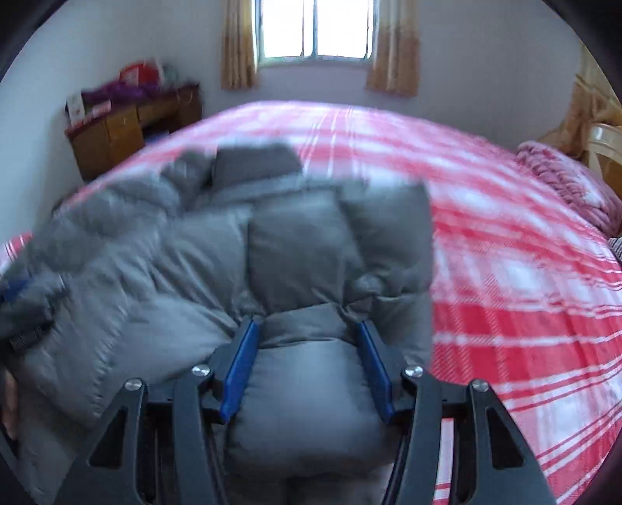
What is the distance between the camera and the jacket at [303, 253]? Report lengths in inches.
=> roughly 5.9 inches
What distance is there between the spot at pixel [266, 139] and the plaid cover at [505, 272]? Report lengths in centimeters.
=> roughly 50.8 centimeters
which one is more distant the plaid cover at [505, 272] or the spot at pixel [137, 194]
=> the spot at pixel [137, 194]
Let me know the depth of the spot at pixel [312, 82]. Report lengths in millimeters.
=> roughly 1563 millimeters
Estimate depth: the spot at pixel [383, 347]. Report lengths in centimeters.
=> roughly 9.4 centimeters
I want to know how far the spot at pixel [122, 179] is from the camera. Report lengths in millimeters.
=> roughly 249 millimeters
